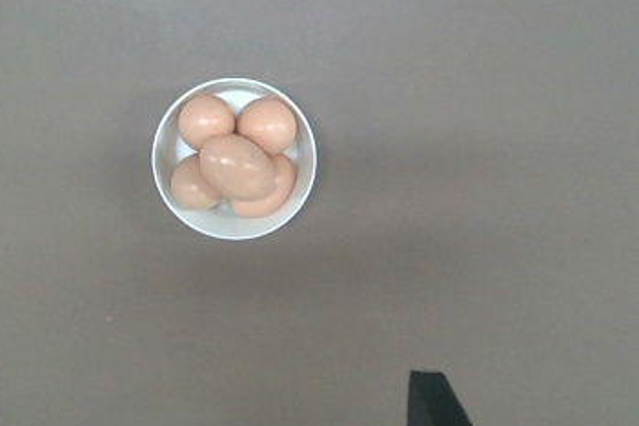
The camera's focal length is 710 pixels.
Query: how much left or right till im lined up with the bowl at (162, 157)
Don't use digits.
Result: left five centimetres
